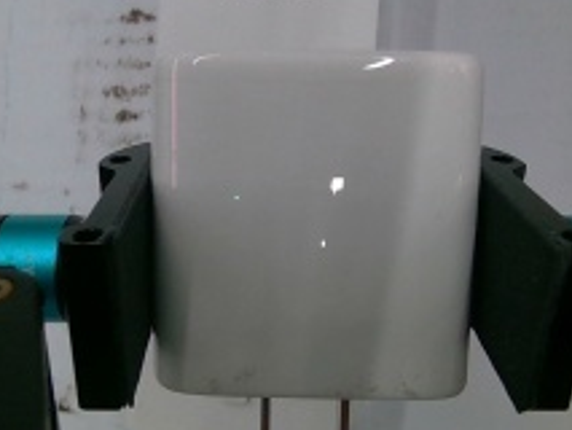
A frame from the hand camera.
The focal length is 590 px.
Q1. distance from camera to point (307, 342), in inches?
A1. 3.0

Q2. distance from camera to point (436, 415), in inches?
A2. 9.8

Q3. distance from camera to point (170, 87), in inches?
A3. 2.8

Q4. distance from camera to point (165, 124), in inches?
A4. 2.9

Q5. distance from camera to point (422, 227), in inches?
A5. 2.9

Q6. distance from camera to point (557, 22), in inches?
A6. 9.5

